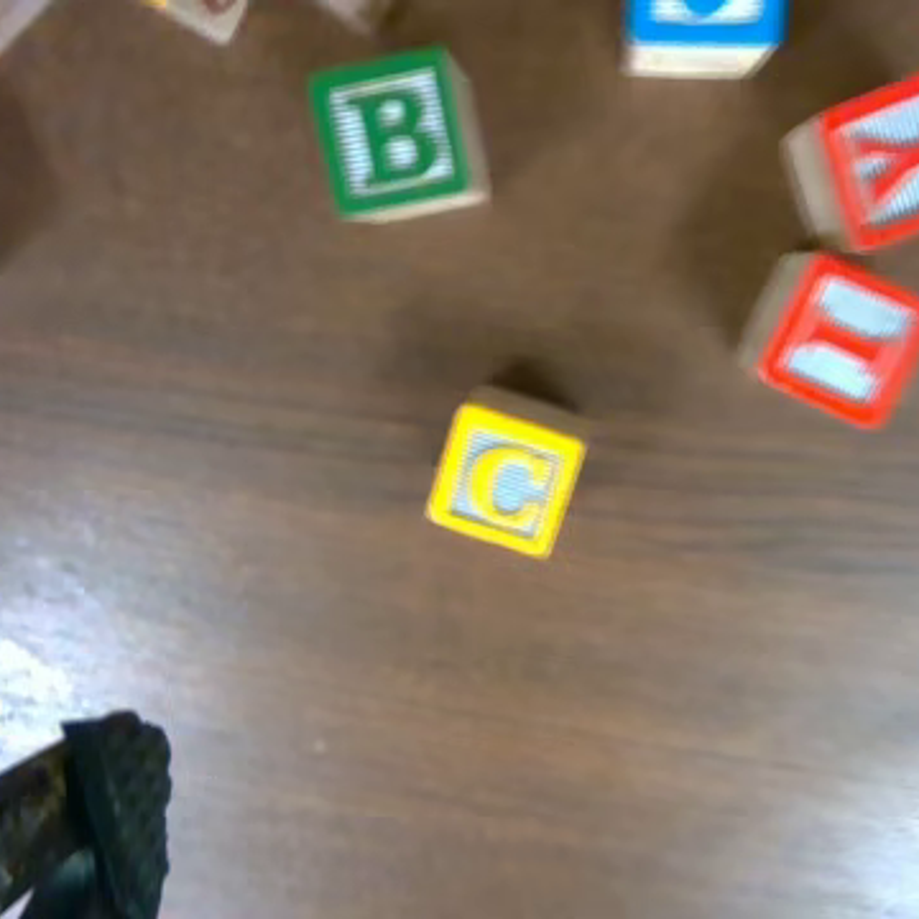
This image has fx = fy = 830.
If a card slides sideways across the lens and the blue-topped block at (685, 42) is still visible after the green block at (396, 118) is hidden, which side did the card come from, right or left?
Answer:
left
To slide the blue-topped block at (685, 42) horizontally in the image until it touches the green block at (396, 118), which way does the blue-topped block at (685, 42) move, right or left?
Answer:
left
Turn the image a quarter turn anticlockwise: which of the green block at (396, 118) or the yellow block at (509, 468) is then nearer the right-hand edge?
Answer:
the yellow block
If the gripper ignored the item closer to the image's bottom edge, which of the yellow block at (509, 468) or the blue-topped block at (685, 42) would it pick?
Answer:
the blue-topped block
